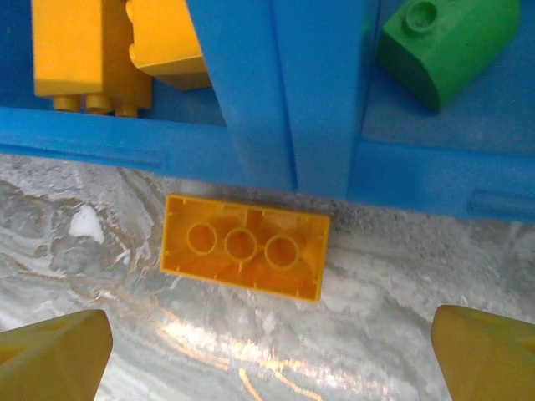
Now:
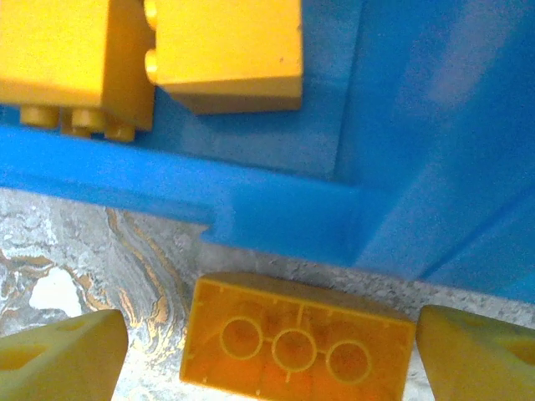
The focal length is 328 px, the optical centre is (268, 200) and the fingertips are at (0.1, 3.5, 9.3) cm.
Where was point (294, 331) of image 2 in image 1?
[239, 230]
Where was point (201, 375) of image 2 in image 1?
[175, 266]
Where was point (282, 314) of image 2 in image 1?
[230, 218]
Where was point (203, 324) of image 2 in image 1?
[174, 229]
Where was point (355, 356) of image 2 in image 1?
[287, 247]
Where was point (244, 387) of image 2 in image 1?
[207, 273]
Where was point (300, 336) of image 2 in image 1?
[244, 233]
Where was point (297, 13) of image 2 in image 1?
out of view
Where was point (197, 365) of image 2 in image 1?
[172, 259]
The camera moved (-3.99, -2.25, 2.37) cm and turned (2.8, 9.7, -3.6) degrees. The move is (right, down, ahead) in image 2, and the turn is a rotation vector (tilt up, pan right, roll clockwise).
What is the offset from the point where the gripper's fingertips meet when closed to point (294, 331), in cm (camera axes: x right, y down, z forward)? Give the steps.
In image 1: (239, 230)
Lens distortion: small
Corrected for the turn = (239, 230) rotated by (-2.8, -9.7, 3.6) degrees = (179, 244)
Disparity in x = 179 - 294 = -115 px
Pixels from centre = 179 - 268 = -89 px
Depth = (focal length × move right - pixels from centre × move ahead) / disparity = (328 × (-3.99) - (-89) × 2.37) / (-115) = (-1308.72 - (-210.93)) / (-115) = -1097.79 / (-115) = 9.5 cm
Right of the camera = (x - centre x) × depth / focal length = (294 - 268) × 9.5 / 328 = 0.8 cm
Down from the camera = (y - centre y) × depth / focal length = (331 - 200) × 9.5 / 328 = 3.8 cm
Offset = (right, down, depth) - fingertips = (0.8, 3.8, 9.5) - (0.1, 3.5, 9.3) = (0.7, 0.3, 0.2) cm
Is that point where the fingertips would close? yes
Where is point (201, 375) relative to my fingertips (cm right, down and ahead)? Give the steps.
In image 1: (175, 266)
Lens distortion: small
Corrected for the turn = (175, 266) rotated by (-2.8, -9.7, 3.6) degrees = (105, 280)
Disparity in x = 105 - 201 = -96 px
Pixels from centre = 105 - 268 = -163 px
Depth = (focal length × move right - pixels from centre × move ahead) / disparity = (328 × (-3.99) - (-163) × 2.37) / (-96) = (-1308.72 - (-386.31)) / (-96) = -922.41 / (-96) = 9.6 cm
Right of the camera = (x - centre x) × depth / focal length = (201 - 268) × 9.6 / 328 = -2.0 cm
Down from the camera = (y - centre y) × depth / focal length = (375 - 200) × 9.6 / 328 = 5.1 cm
Offset = (right, down, depth) - fingertips = (-2.0, 5.1, 9.6) - (0.1, 3.5, 9.3) = (-2.1, 1.6, 0.3) cm
Is that point where the fingertips would close? maybe
